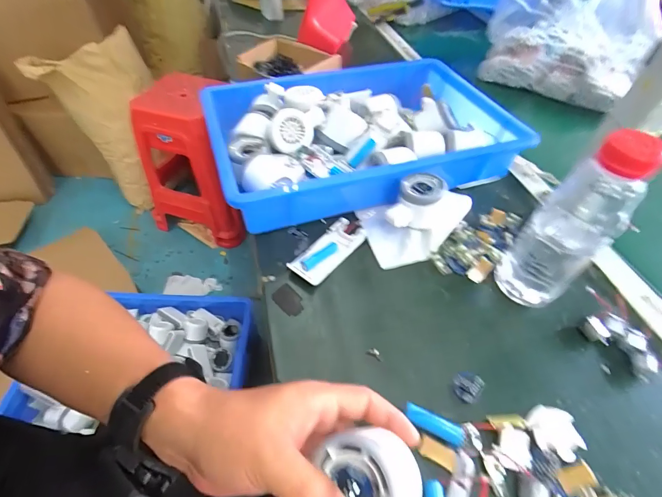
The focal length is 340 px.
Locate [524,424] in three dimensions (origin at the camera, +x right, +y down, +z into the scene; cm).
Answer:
(17.2, 15.6, 30.6)

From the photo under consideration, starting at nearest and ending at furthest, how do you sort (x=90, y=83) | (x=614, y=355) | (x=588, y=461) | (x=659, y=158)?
(x=659, y=158), (x=588, y=461), (x=614, y=355), (x=90, y=83)

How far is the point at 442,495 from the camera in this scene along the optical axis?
26.9cm

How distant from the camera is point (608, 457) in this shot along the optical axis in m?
0.301

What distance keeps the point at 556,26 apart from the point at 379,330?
74.8 cm

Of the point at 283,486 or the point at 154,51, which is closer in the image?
the point at 283,486

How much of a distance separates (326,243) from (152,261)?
43.80 inches

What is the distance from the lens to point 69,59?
3.677 feet

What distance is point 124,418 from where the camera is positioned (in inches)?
9.20

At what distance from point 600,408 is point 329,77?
0.580m

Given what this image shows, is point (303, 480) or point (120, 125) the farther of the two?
point (120, 125)

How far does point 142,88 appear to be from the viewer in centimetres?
120.0

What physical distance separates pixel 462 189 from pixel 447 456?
0.359 metres

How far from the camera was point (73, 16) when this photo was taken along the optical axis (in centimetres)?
104.9

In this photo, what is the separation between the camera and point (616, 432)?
0.313 m

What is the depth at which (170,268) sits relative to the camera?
1.297 m

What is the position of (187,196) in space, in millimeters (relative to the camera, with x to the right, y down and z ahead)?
(-519, -187, 1241)

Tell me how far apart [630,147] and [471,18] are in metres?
0.921

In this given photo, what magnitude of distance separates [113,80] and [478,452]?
55.57 inches

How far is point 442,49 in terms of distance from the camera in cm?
99.4

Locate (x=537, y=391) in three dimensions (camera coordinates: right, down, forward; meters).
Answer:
(0.200, 0.138, 0.335)

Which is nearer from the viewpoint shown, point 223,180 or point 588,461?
point 588,461

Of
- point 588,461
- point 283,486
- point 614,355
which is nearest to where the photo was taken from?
point 283,486
